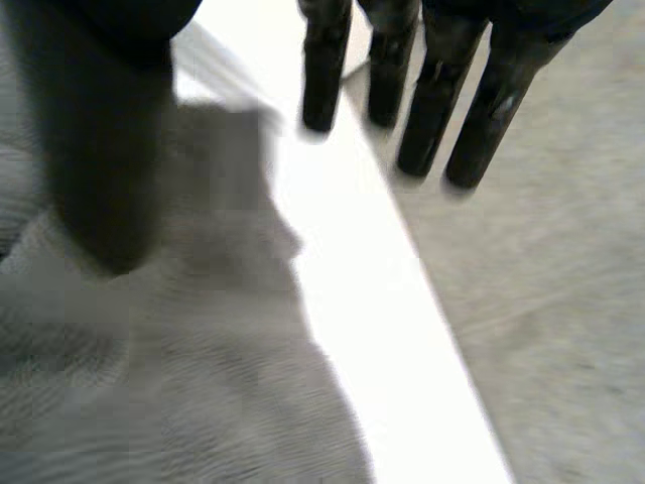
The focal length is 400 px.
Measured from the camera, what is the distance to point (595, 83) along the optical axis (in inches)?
23.16

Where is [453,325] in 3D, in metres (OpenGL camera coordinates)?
(0.213, -0.137, -0.630)

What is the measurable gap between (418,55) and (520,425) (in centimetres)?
65.9

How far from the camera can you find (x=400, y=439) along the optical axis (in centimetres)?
36.2

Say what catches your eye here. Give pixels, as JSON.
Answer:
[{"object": "towel", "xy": [201, 402]}]

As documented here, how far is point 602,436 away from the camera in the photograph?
1.637 feet

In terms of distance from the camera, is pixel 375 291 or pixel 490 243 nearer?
pixel 375 291

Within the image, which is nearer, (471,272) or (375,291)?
(375,291)

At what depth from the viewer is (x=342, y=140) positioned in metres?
0.67

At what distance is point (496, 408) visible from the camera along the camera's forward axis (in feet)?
1.87

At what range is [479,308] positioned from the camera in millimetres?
613

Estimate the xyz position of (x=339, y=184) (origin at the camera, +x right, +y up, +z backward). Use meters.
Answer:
(0.029, 0.078, -0.568)

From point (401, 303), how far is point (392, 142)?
0.36 metres

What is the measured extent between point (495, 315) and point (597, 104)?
0.35 m

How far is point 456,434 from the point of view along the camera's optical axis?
1.507ft

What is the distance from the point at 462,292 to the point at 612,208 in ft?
0.78

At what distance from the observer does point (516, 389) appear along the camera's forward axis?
1.842ft
